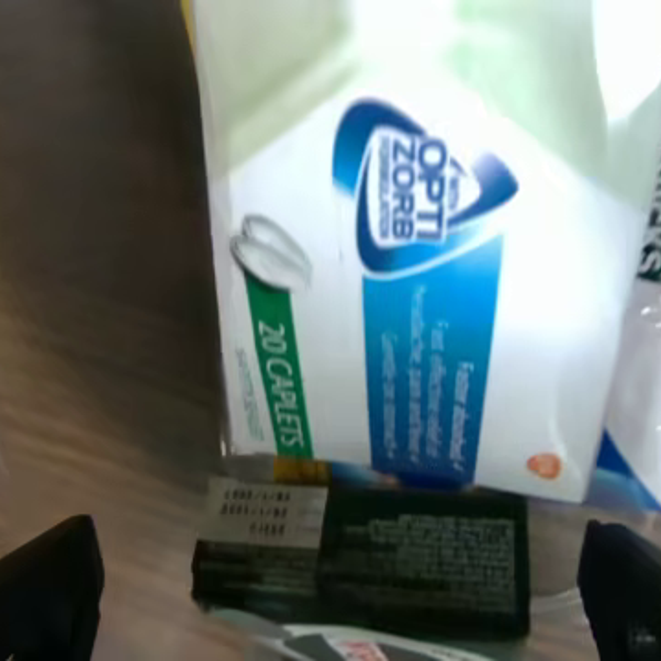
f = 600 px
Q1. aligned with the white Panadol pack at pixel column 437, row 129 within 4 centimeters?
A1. No.

